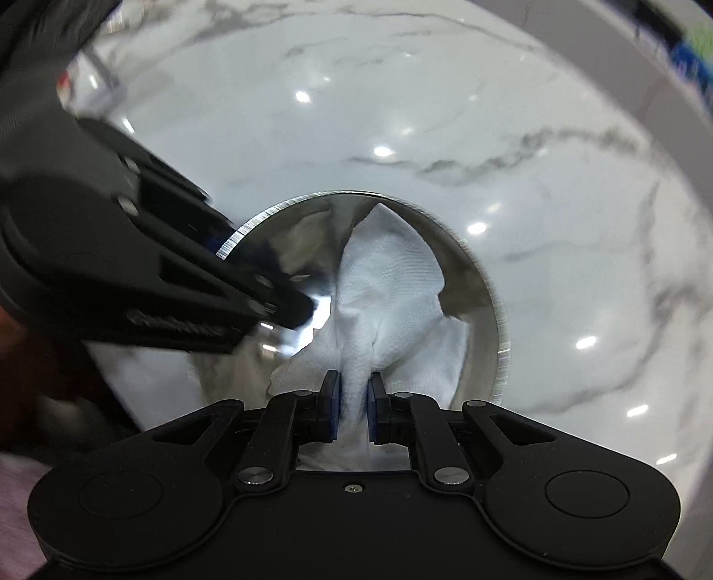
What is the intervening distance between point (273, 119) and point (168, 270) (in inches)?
8.18

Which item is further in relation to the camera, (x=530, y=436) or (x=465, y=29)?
(x=465, y=29)

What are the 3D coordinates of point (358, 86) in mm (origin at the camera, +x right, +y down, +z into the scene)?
(4, -186, 249)

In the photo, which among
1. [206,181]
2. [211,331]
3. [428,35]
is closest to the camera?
[211,331]

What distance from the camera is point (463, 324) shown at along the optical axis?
0.140m

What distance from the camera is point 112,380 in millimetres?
188

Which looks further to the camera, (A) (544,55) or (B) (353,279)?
(A) (544,55)

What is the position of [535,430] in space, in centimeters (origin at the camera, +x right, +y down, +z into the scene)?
(4.5, 3.3, 7.0)

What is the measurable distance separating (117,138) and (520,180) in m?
0.275

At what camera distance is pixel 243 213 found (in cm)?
21.6

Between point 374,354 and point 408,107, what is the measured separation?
0.216m

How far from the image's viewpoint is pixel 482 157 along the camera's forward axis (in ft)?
0.779

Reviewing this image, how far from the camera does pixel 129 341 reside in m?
0.072

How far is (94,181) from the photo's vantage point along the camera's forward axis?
0.078 m

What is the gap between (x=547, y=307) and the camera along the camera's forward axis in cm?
21.2

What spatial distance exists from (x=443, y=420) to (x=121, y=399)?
0.217 m

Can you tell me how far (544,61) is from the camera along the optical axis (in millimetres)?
284
